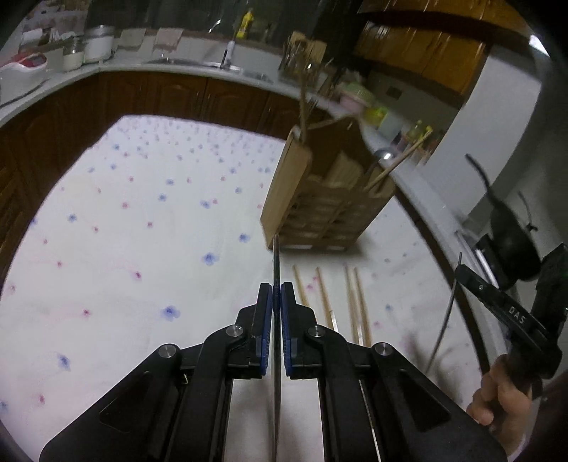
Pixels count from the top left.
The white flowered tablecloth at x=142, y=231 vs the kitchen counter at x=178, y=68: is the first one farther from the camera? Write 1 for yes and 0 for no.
0
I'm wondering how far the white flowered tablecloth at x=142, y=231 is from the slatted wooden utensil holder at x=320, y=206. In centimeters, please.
21.6 cm
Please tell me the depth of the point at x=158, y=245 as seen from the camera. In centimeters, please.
23.2 cm
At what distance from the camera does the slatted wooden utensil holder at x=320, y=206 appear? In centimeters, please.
24.9 cm
